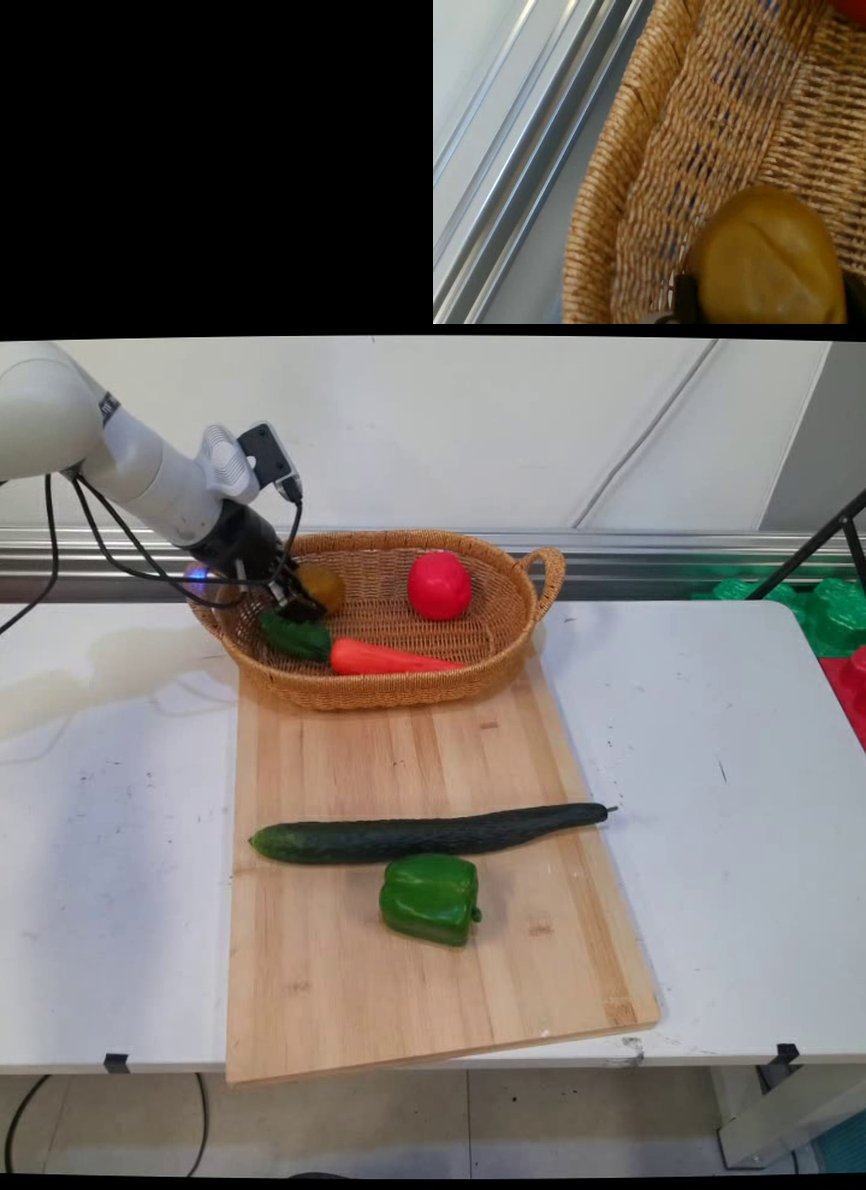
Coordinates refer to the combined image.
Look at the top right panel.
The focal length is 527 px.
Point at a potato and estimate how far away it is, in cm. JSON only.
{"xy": [774, 283], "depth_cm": 15.5}
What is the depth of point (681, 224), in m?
0.226
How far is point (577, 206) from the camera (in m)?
0.185
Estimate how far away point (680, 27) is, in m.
0.204
